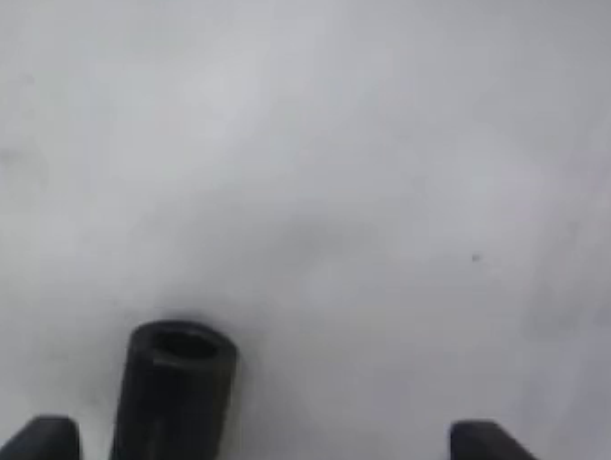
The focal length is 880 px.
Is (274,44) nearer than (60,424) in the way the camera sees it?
No

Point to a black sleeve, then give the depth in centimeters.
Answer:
(166,432), 14.3 centimeters

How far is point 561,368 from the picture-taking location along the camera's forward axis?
0.15 m

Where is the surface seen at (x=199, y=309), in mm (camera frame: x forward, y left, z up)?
(152, 18, -14)

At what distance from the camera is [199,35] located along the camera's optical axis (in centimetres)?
14.0

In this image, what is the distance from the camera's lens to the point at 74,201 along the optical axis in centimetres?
14.7

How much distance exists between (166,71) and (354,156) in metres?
0.03

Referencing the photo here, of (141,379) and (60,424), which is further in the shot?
(141,379)

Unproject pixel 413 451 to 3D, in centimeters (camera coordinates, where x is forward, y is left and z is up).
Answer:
(15.8, -1.9, -4.0)

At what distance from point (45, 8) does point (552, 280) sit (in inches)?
3.70

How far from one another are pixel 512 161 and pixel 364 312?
0.04 meters

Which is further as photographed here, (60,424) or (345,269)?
(345,269)

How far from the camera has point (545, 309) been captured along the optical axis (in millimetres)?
152

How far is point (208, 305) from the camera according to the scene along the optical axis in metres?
0.15

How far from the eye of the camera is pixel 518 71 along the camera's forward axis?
5.58 inches

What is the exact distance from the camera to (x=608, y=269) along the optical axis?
0.492 feet

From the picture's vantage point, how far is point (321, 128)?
144 millimetres
